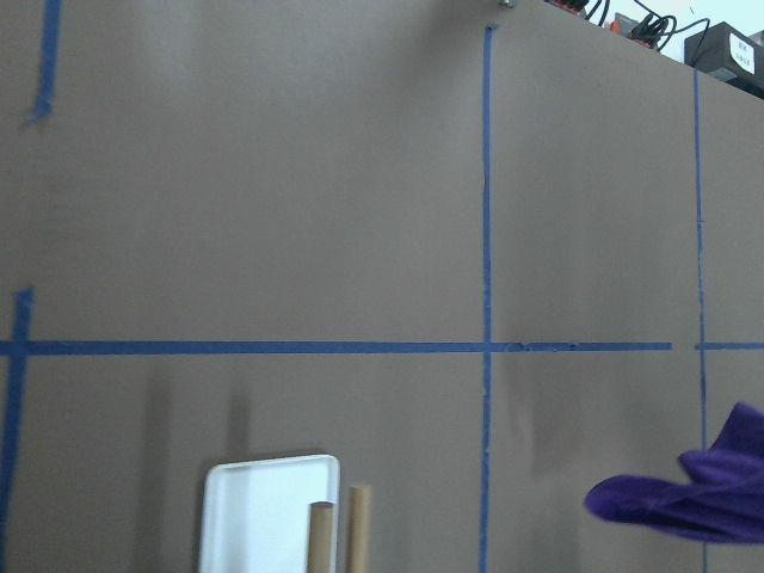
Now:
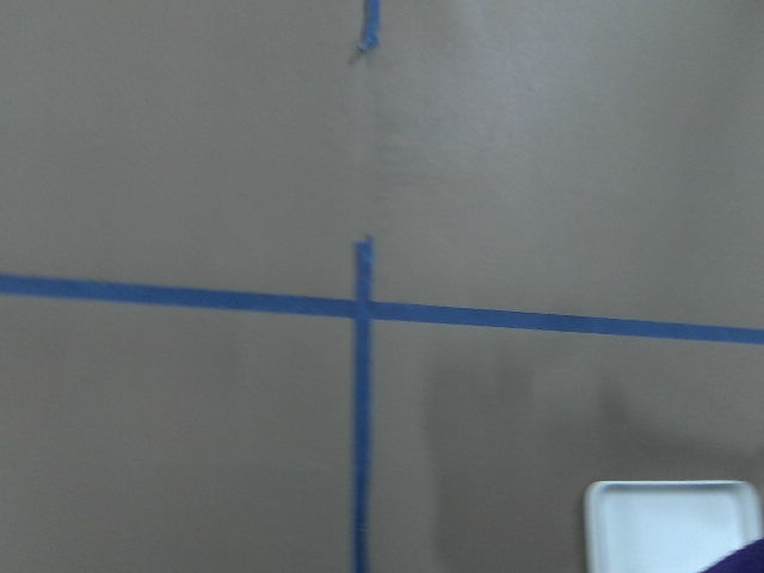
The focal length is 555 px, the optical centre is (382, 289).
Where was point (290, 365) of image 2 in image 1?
out of view
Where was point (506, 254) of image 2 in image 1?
[158, 301]
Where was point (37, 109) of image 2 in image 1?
out of view
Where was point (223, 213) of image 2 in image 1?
out of view
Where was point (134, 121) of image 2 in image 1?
out of view
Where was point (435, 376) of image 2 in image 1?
[84, 402]
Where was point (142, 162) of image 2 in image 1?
out of view
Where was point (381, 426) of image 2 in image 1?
[30, 445]
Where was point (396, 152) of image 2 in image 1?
[63, 209]
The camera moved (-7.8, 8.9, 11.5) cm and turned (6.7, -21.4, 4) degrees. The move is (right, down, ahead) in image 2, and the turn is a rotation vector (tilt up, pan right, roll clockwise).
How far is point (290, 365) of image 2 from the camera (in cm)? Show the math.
In image 1: out of view, so can't triangulate
Depth by eye: about 30.2 cm
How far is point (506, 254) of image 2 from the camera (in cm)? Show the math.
In image 1: (158, 301)
Lens distortion: small
Without the rotation = (158, 301) rotated by (-6.7, 21.4, -4) degrees = (379, 371)
Disparity in x = 379 - 506 = -127 px
Pixels from centre = 379 - 382 = -3 px
Depth = (focal length * move right - pixels from centre * move ahead) / disparity = (555 * (-7.8) - (-3) * 11.5) / (-127) = (-4329 - (-34.5)) / (-127) = -4294.5 / (-127) = 33.8 cm
